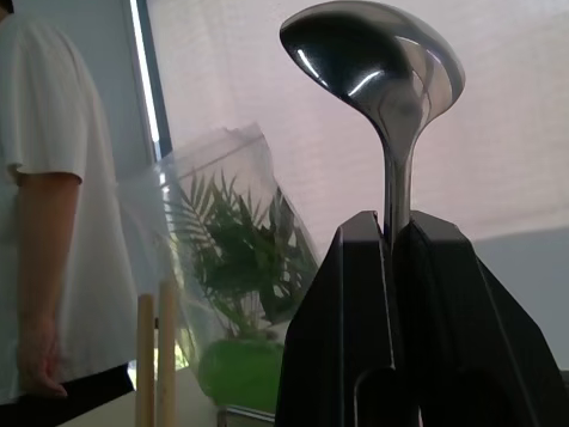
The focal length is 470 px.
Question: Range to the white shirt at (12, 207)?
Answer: 91.2 cm

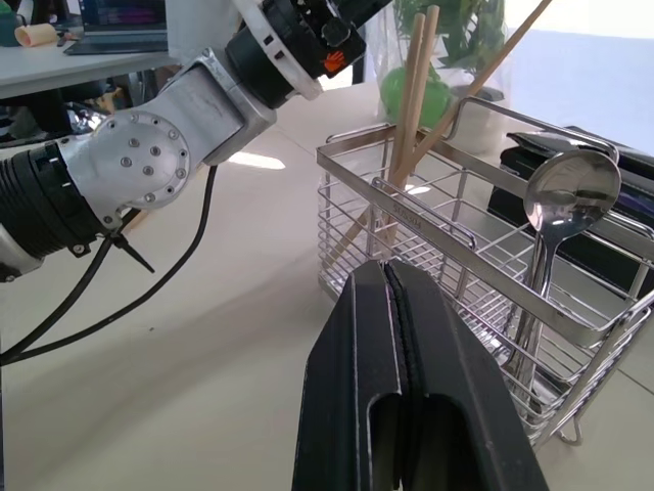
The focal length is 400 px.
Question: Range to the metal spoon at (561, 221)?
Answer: 22.0 cm

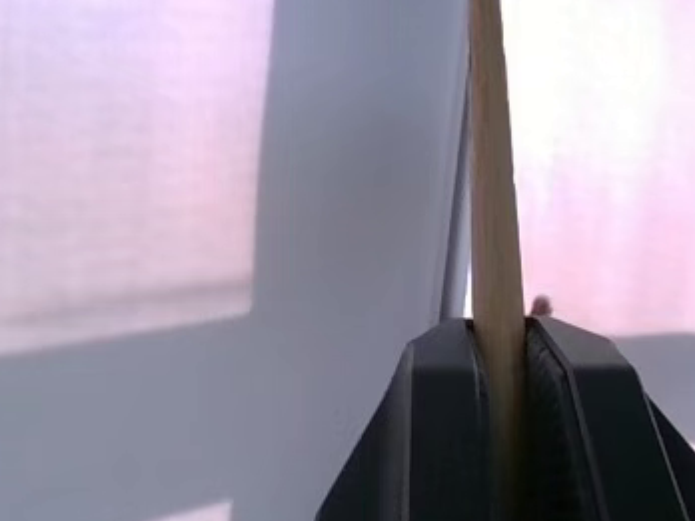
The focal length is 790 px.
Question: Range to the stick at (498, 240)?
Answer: 9.4 cm

